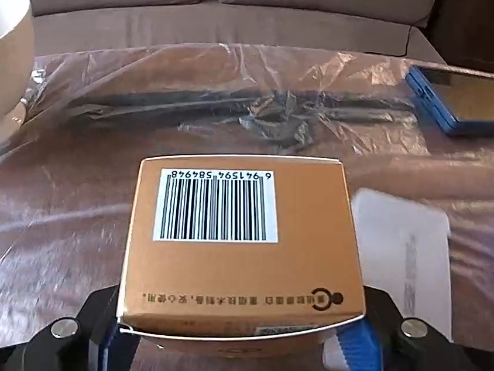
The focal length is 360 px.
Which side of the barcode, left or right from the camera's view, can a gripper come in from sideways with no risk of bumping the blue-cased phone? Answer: Left
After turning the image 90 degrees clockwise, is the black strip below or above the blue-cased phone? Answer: Above
